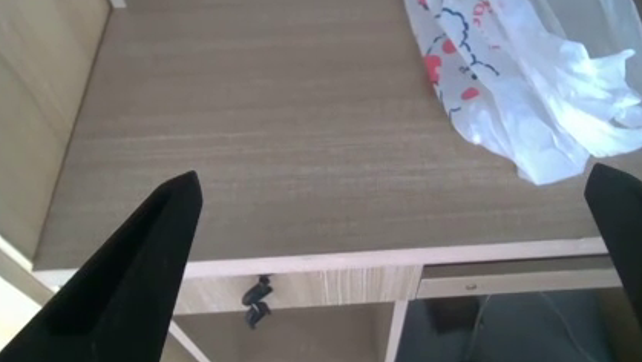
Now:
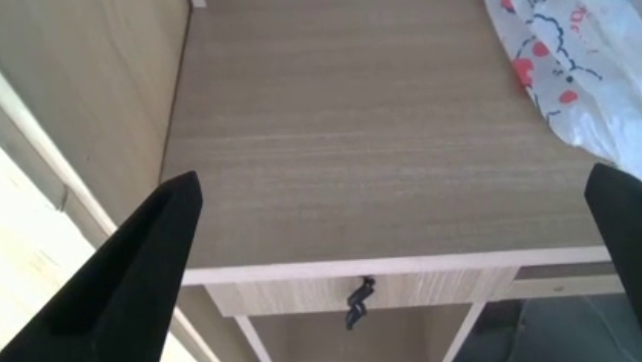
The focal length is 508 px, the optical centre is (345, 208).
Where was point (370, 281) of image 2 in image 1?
[264, 280]
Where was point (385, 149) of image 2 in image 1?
[286, 148]
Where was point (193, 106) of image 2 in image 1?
[101, 107]
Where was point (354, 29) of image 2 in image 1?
[272, 29]
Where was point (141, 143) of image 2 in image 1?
[32, 143]
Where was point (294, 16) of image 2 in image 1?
[214, 16]
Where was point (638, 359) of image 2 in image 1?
[594, 357]
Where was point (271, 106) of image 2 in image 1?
[179, 106]
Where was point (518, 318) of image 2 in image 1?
[476, 316]
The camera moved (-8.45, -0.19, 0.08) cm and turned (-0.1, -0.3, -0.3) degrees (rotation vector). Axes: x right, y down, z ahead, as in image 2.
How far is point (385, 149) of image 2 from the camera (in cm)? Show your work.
Match in image 1: (286, 148)
Lens distortion: small
Corrected for the turn = (286, 148) rotated by (0.1, 0.3, 0.3) degrees = (289, 147)
Shift in x = 289 - 385 = -96 px
Pixels from centre = 289 - 345 = -56 px
Depth = (focal length · move right - pixels from centre · move ahead) / shift = (508 · (-8.45) - (-56) · 0.08) / (-96) = (-4292.6 - (-4.48)) / (-96) = -4288.12 / (-96) = 44.7 cm
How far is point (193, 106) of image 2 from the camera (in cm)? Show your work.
Match in image 1: (101, 107)
Lens distortion: small
Corrected for the turn = (101, 107) rotated by (0.1, 0.3, 0.3) degrees = (105, 105)
Shift in x = 105 - 193 = -88 px
Pixels from centre = 105 - 345 = -240 px
Depth = (focal length · move right - pixels from centre · move ahead) / shift = (508 · (-8.45) - (-240) · 0.08) / (-88) = (-4292.6 - (-19.2)) / (-88) = -4273.4 / (-88) = 48.6 cm
